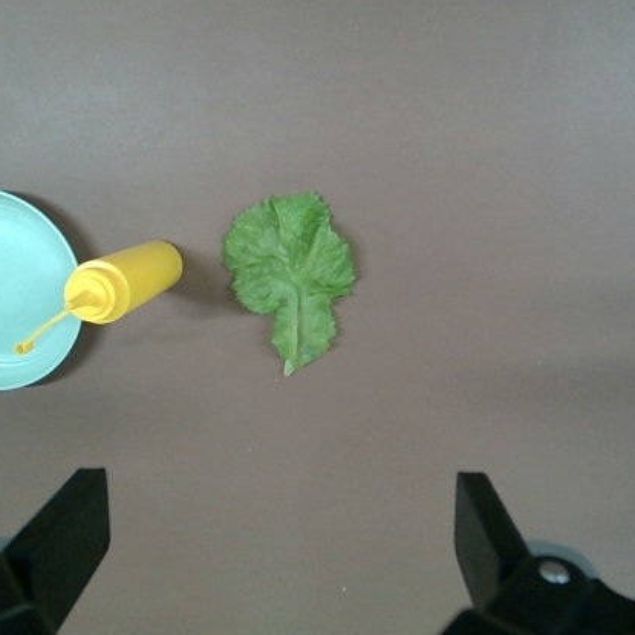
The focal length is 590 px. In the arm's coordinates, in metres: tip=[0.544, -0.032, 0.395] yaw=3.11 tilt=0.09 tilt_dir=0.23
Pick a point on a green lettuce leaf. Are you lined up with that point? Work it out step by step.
Green lettuce leaf: at (291, 268)
Where the gripper would land: (348, 276)
Gap right in the picture ≈ -0.052 m
Gap up in the picture ≈ 0.008 m
Picture right, in the arm's axes = (cos(yaw), sin(yaw)) = (cos(3.11), sin(3.11)) = (-1.000, 0.032)
Picture up, in the arm's axes = (-sin(yaw), cos(yaw)) = (-0.032, -1.000)
Move = gap right × picture right + gap up × picture up = -0.052 × (-1.000, 0.032) + 0.008 × (-0.032, -1.000) = (0.052, -0.010) m
New position = tip + move = (0.544, -0.032) + (0.052, -0.010) = (0.596, -0.042) m
Length of the move = √(0.052² + (-0.010)²) = 0.053 m
Lined up (within 0.02 m)? 0.053 ≥ 0.02, so no
